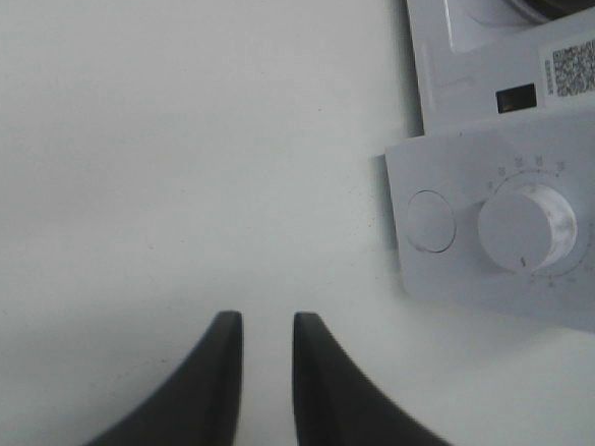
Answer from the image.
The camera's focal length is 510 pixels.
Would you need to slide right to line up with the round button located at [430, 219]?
yes
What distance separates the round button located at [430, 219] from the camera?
That's 284 mm.
